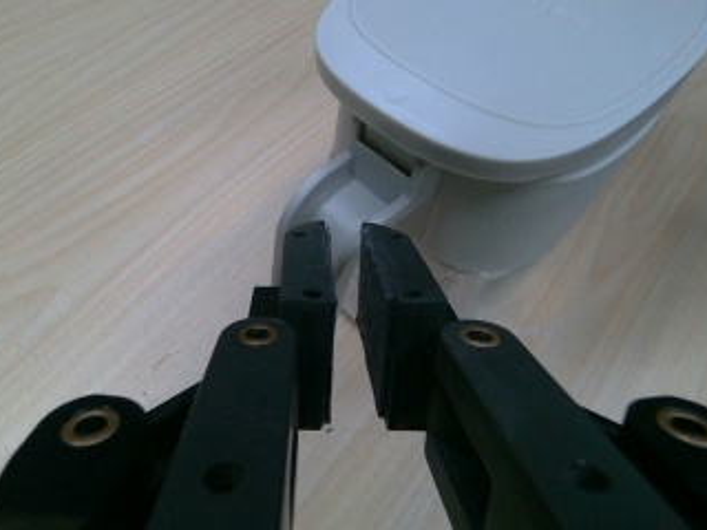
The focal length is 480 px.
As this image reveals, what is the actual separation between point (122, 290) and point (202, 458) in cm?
16.2

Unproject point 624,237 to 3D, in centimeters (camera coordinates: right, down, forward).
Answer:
(12.9, -1.3, 24.2)

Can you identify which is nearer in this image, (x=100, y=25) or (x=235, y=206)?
(x=235, y=206)

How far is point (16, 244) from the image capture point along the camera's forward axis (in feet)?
0.647

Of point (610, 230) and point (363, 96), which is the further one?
point (610, 230)

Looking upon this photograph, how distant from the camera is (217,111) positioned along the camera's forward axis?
0.852 feet

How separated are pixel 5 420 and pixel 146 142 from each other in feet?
0.478

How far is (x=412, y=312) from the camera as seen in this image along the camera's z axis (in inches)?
3.20

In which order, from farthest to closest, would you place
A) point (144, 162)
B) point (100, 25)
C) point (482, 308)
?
point (100, 25), point (144, 162), point (482, 308)

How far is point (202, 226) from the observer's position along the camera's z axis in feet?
0.706

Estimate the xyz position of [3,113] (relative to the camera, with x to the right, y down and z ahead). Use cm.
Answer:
(-18.8, -8.2, 24.0)

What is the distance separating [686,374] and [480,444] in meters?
0.185

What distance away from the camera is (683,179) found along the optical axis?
271 millimetres

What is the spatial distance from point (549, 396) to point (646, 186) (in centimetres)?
24.5

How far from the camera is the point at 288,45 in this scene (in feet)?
0.994

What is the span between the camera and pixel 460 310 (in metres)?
0.207

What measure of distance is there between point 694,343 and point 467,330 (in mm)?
184

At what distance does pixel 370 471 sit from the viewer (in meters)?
0.166

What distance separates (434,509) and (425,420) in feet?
0.310

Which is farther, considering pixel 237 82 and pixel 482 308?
pixel 237 82

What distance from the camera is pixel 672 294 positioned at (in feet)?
0.741

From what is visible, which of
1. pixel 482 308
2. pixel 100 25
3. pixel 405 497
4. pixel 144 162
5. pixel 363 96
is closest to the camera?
pixel 363 96

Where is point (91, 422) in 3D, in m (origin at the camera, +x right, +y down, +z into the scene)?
(-0.034, 0.020, 0.059)
